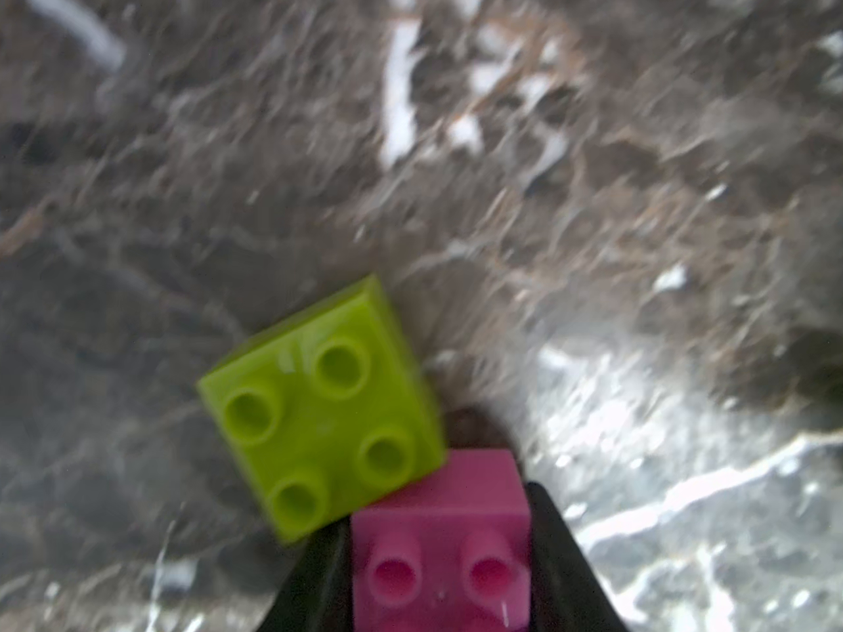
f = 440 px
Sweeping a ruler's edge bottom-to-top across the picture, which object does it meet first, the lime green brick seen at column 318, row 400 or the pink brick seen at column 440, row 580?
The pink brick
Reading the image line by line, starting at the top like a page of text, which of the lime green brick seen at column 318, row 400 or the pink brick seen at column 440, row 580 comes earlier?
The lime green brick
